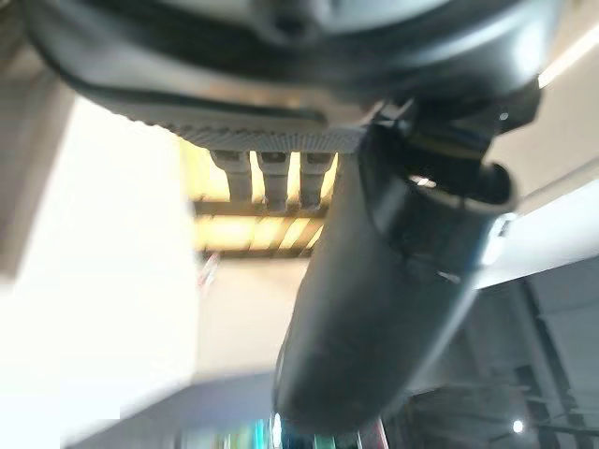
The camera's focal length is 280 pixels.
The picture puts pixel (459, 230) at a depth of 5.3cm.
The depth of pixel (387, 383) is 7.9cm.
The scene depth at pixel (457, 232) is 5.3cm.
Pixel (336, 325) sits deeper in the scene than pixel (118, 17), by 3.1cm.
The distance from the camera to pixel (297, 398) comes out to 9.2cm.
Along the camera's viewing axis, pixel (375, 362) is 7.5cm out.
The direct distance between pixel (297, 398) and pixel (457, 232) works out to 7.3cm.
